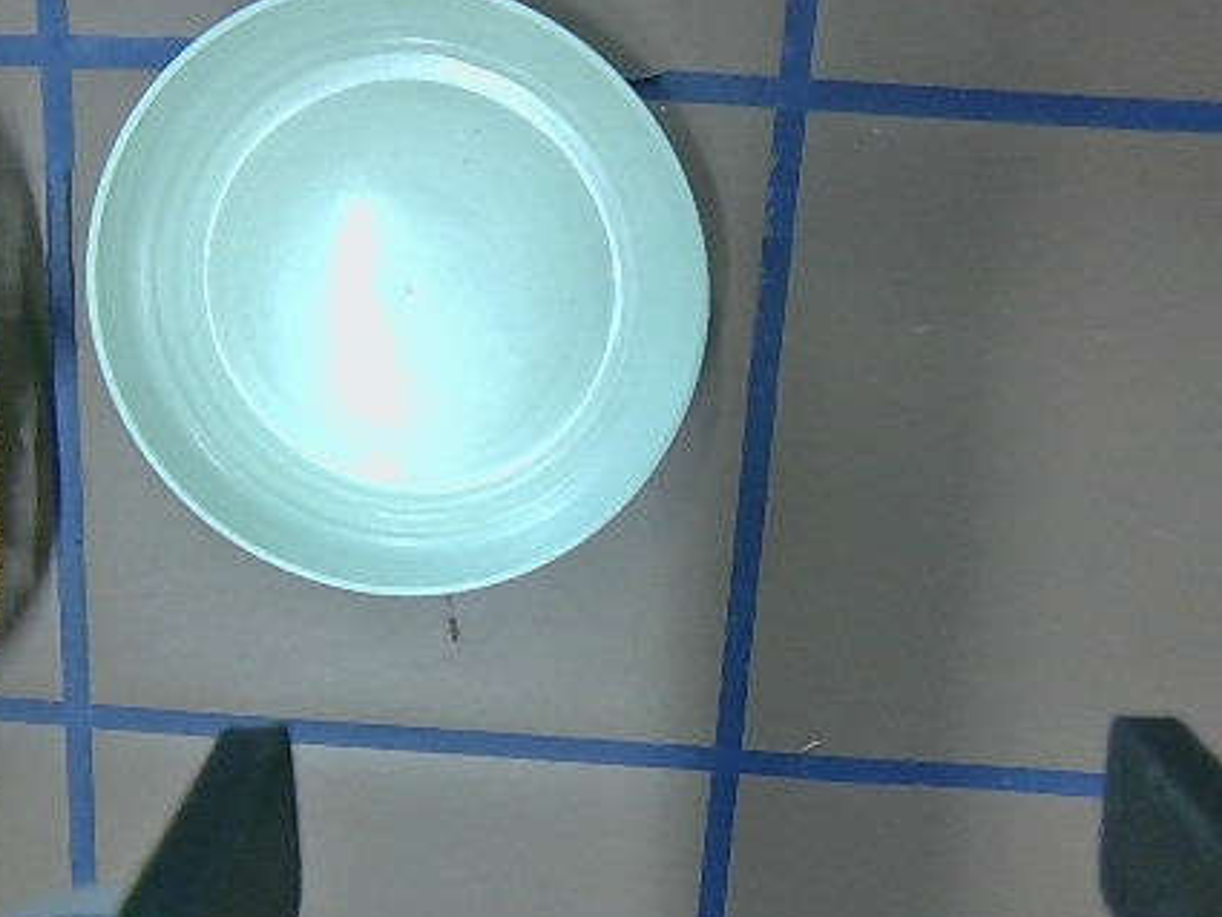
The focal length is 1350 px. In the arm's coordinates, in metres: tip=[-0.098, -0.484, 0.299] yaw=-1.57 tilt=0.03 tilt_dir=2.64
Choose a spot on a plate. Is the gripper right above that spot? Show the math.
Plate: pixel (401, 291)
Going straight down, the gripper lands at: (668, 342)
Gap right in the picture ≈ -0.088 m
Gap up in the picture ≈ 0.017 m
Picture right, in the arm's axes = (cos(yaw), sin(yaw)) = (cos(-1.57), sin(-1.57)) = (0.001, -1.000)
Picture up, in the arm's axes = (-sin(yaw), cos(yaw)) = (1.000, 0.001)
Move = gap right * picture right + gap up * picture up = -0.088 * (0.001, -1.000) + 0.017 * (1.000, 0.001) = (0.017, 0.088) m
New position = tip + move = (-0.098, -0.484) + (0.017, 0.088) = (-0.081, -0.396) m
Length of the move = sqrt(0.017^2 + 0.088^2) = 0.090 m
Lined up (within 0.02 m)? 0.090 >= 0.02, so no
